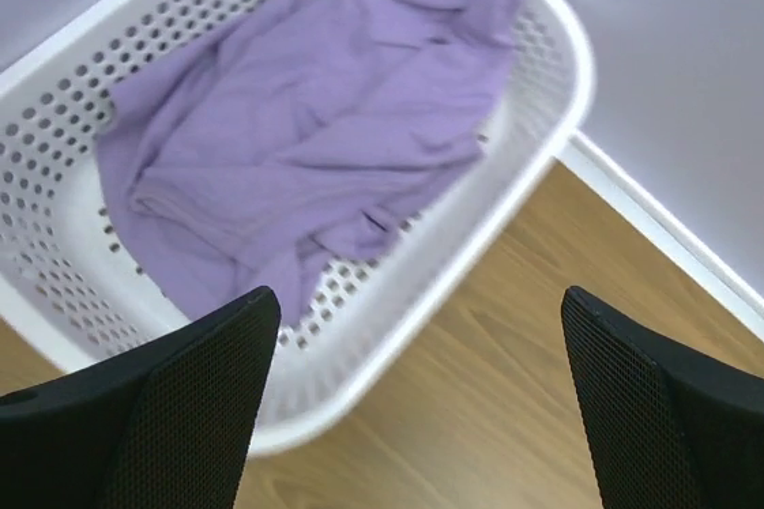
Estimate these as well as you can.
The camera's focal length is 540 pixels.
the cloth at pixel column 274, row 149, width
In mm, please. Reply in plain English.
The breadth of the cloth at pixel column 274, row 149 is about 183 millimeters.

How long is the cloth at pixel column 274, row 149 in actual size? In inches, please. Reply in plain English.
The longest measurement of the cloth at pixel column 274, row 149 is around 12.0 inches.

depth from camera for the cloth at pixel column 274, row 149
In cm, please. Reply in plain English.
Looking through the camera, the cloth at pixel column 274, row 149 is about 36.0 centimeters away.

